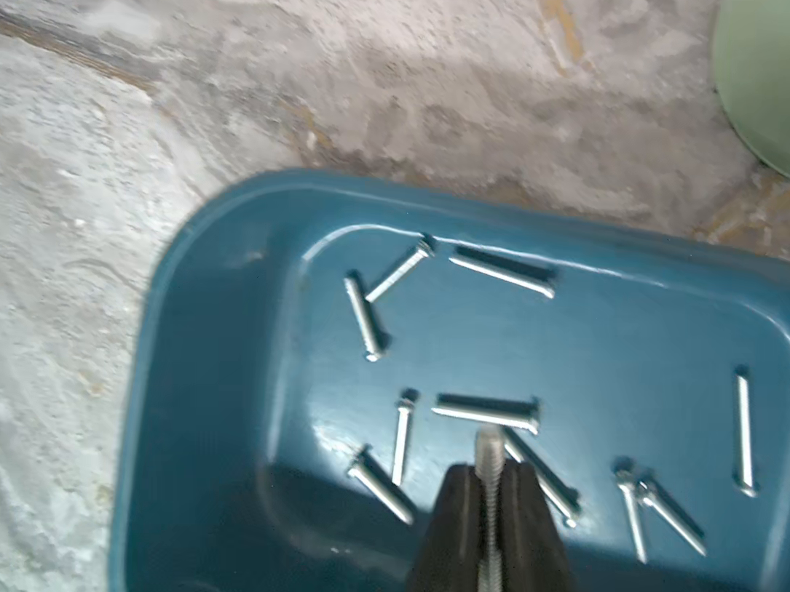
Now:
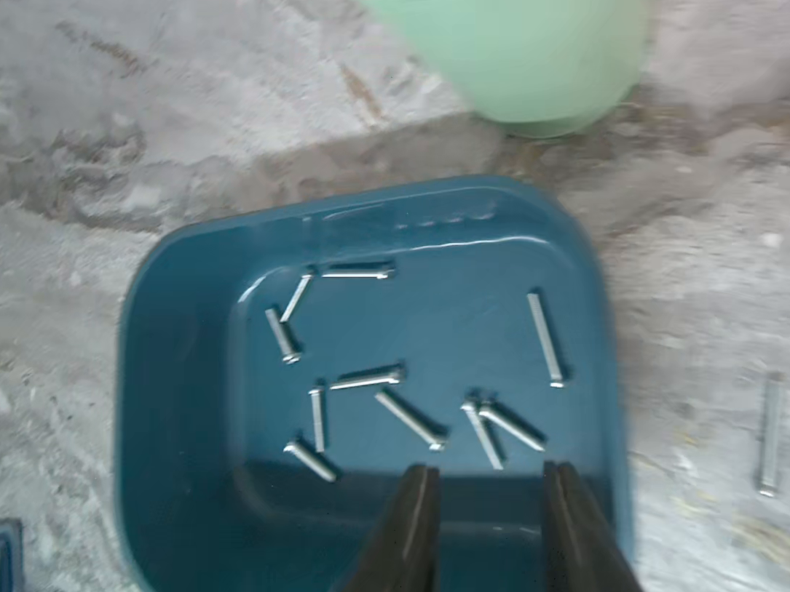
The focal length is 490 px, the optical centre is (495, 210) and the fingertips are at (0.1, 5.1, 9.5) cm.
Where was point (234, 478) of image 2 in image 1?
[256, 483]
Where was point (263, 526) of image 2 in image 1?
[284, 549]
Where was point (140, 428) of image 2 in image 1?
[161, 412]
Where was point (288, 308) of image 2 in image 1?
[380, 286]
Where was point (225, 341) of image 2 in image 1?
[274, 305]
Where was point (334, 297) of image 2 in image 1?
[453, 291]
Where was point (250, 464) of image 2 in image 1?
[281, 469]
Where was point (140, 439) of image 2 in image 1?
[159, 426]
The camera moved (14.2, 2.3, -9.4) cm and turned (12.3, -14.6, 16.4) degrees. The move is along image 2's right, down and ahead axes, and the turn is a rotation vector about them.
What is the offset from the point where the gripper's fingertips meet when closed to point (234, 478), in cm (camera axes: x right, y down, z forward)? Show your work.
Same point in image 1: (256, 483)
Lens distortion: small
Without the rotation = (256, 483) rotated by (-12.3, 14.6, -16.4) degrees = (476, 661)
Shift in x = 476 − 234 = 242 px
Pixels from centre = 476 − 495 = -19 px
Depth = (focal length × move right − pixels from centre × move ahead) ÷ shift = (490 × 14.2 − (-19) × (-9.4)) ÷ 242 = (6958 − 178.6) ÷ 242 = 6779.4 ÷ 242 = 28.0 cm
Right of the camera ≈ -14.9 cm
Down from the camera ≈ 14.3 cm
From the fingertips = (right, down, depth) − fingertips = (-14.9, 14.3, 28.0) − (0.1, 5.1, 9.5) = (-15.0, 9.2, 18.5) cm
Would the fingertips close on that exact spot? no
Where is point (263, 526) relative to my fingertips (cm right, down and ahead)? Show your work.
Same point in image 1: (284, 549)
Lens distortion: small
Without the rotation = (284, 549) rotated by (-12.3, 14.6, -16.4) degrees = (523, 746)
Shift in x = 523 − 263 = 260 px
Pixels from centre = 523 − 495 = 28 px
Depth = (focal length × move right − pixels from centre × move ahead) ÷ shift = (490 × 14.2 − 28 × (-9.4)) ÷ 260 = (6958 − (-263.2)) ÷ 260 = 7221.2 ÷ 260 = 27.8 cm
Right of the camera ≈ -13.1 cm
Down from the camera ≈ 16.8 cm
From the fingertips = (right, down, depth) − fingertips = (-13.1, 16.8, 27.8) − (0.1, 5.1, 9.5) = (-13.2, 11.7, 18.3) cm
Would the fingertips close on that exact spot? no
